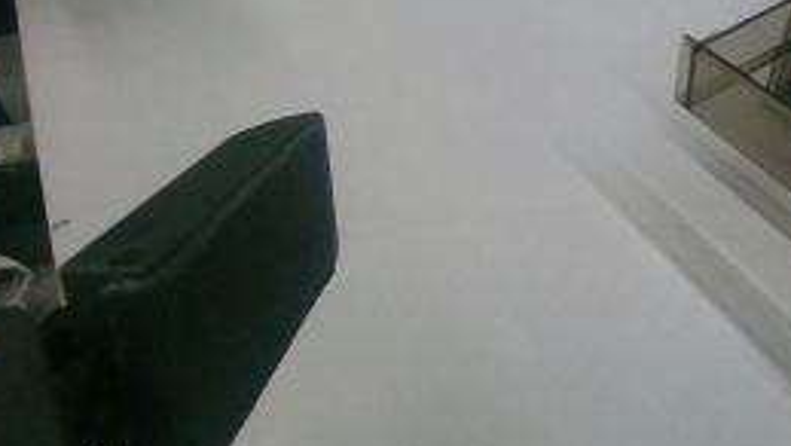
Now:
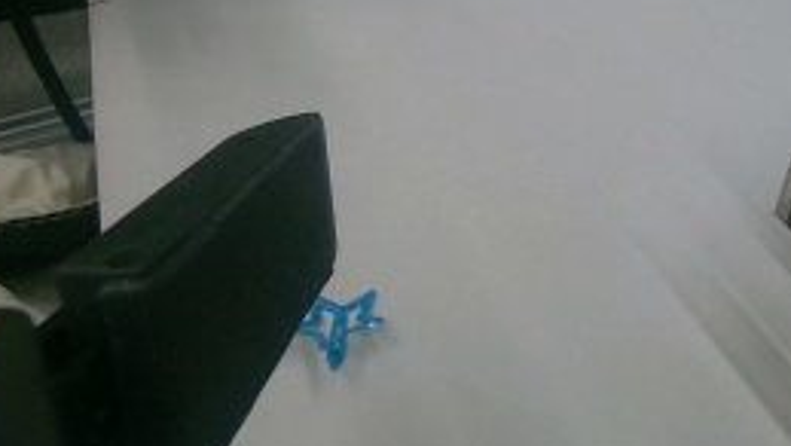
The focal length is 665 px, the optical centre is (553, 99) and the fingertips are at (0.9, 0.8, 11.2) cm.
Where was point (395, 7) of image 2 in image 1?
out of view
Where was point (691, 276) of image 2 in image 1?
[607, 169]
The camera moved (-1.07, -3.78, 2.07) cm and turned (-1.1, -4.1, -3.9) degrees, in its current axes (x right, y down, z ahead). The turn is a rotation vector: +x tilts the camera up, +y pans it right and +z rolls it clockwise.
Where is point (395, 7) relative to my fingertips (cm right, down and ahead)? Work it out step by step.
Match in image 1: out of view, so can't triangulate
Depth ≈ 35.2 cm
Right of the camera = (x - centre x) * depth / focal length = (395 - 553) * 35.2 / 665 = -8.4 cm
Down from the camera = (y - centre y) * depth / focal length = (7 - 99) * 35.2 / 665 = -4.9 cm
Offset = (right, down, depth) - fingertips = (-8.4, -4.9, 35.2) - (0.9, 0.8, 11.2) = (-9.3, -5.7, 24.0) cm
Would the fingertips close on that exact spot? no
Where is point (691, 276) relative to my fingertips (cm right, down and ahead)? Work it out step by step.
Match in image 1: (607, 169)
Lens distortion: small
With the camera's turn undone = (607, 169) rotated by (1.1, 4.1, 3.9) degrees = (651, 162)
Shift in y = 162 - 276 = -114 px
Pixels from centre = 162 - 99 = 63 px
Depth = (focal length * move down - pixels from centre * move ahead) / shift = (665 * (-3.78) - 63 * 2.07) / (-114) = (-2513.7 - 130.41) / (-114) = -2644.11 / (-114) = 23.2 cm
Right of the camera = (x - centre x) * depth / focal length = (691 - 553) * 23.2 / 665 = 4.8 cm
Down from the camera = (y - centre y) * depth / focal length = (276 - 99) * 23.2 / 665 = 6.2 cm
Offset = (right, down, depth) - fingertips = (4.8, 6.2, 23.2) - (0.9, 0.8, 11.2) = (3.9, 5.4, 12.0) cm
Would the fingertips close on that exact spot? no
